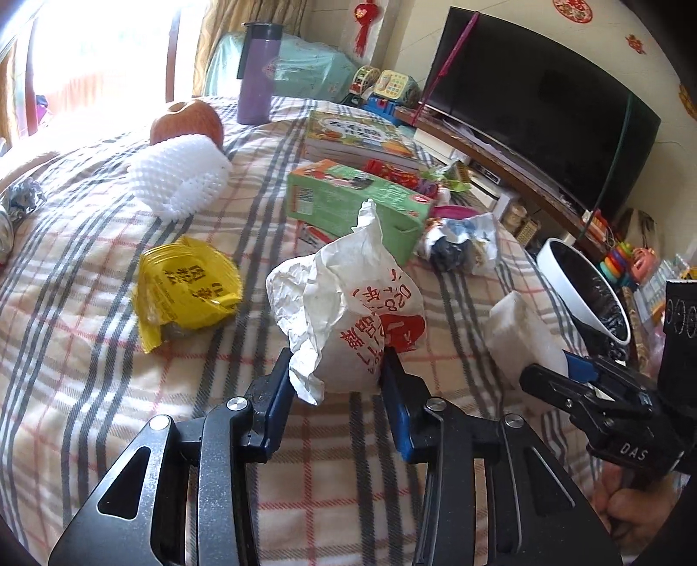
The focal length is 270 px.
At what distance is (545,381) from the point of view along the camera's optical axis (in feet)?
0.377

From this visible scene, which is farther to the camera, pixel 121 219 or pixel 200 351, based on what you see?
pixel 121 219

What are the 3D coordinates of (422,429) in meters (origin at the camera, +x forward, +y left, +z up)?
(0.070, -0.027, -0.043)

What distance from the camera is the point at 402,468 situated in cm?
11.0

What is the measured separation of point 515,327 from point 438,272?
0.297 feet

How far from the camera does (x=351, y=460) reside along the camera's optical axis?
111 mm

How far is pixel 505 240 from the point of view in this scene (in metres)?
0.281

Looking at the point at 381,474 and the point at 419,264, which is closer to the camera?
the point at 381,474

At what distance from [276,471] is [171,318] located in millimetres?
84

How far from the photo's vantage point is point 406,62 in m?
1.307

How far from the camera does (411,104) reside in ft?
4.326

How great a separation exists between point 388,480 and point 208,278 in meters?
0.135

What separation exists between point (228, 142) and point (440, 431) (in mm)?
385

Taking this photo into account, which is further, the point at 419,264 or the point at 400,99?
the point at 400,99

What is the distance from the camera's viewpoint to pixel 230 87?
4.512 feet

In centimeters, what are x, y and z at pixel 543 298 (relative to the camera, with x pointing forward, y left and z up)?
(22.7, -22.5, -1.4)

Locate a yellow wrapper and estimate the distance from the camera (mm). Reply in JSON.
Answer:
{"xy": [187, 283], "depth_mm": 115}

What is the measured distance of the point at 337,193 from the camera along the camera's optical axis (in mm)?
145

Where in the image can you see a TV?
[545,109]
